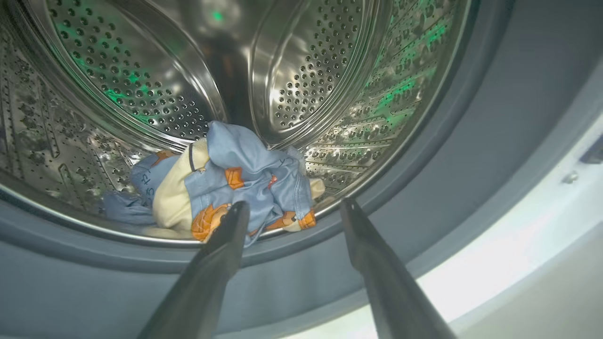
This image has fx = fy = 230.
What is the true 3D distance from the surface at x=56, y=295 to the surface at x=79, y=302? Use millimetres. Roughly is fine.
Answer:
12
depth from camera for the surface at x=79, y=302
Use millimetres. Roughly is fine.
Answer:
129
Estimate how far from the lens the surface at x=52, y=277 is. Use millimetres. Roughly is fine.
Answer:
129
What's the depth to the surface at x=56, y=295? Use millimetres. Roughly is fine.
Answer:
124
